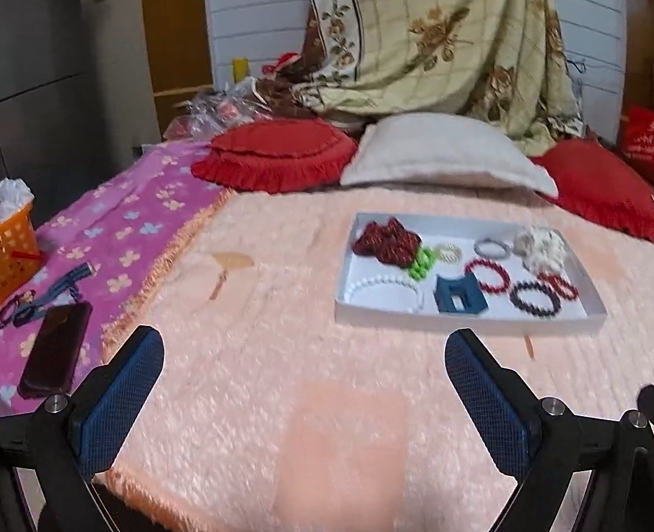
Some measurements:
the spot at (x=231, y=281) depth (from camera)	45 centimetres.
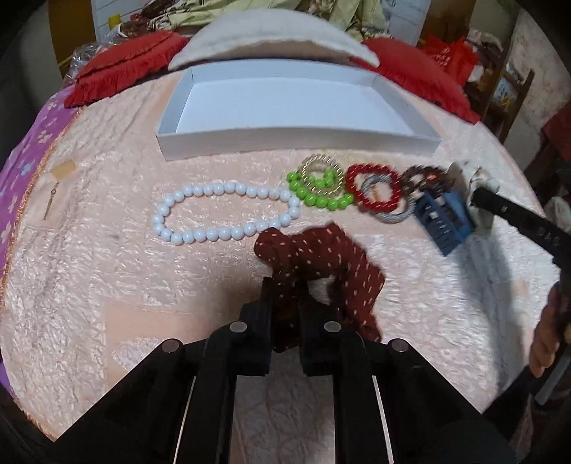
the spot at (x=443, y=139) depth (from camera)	27 centimetres.
